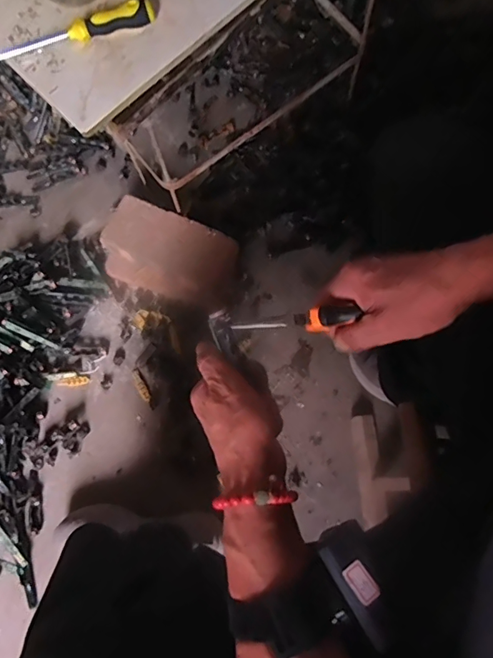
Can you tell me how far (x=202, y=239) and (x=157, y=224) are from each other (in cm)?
8.1

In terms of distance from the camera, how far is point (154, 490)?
764 millimetres

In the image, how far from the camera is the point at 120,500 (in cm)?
75.0

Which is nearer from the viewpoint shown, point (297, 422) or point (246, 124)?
point (297, 422)

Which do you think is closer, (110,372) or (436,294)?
(436,294)

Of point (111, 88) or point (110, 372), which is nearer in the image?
point (111, 88)

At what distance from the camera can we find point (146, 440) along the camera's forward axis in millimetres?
784

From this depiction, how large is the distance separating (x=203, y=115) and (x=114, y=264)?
0.355 m

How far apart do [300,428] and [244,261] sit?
311mm

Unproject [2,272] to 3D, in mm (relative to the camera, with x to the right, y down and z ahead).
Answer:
(-439, -101, 839)

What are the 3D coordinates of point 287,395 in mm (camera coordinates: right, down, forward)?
(69, 113, 787)

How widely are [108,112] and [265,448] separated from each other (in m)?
0.341

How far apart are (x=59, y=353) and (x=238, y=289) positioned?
33.3 centimetres

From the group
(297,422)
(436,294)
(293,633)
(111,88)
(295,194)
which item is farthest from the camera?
(295,194)

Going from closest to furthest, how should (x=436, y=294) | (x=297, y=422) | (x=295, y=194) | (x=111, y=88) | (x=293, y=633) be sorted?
(x=293, y=633) → (x=436, y=294) → (x=111, y=88) → (x=297, y=422) → (x=295, y=194)

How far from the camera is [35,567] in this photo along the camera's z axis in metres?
0.723

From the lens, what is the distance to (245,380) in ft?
1.161

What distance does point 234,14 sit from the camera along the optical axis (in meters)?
0.468

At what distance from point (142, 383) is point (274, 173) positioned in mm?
457

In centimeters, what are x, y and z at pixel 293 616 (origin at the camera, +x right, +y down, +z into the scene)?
(2.7, 16.7, 26.8)

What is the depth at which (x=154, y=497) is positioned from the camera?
76.1 cm

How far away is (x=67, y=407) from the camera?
0.800 m

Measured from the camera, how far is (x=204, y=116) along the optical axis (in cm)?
92.8
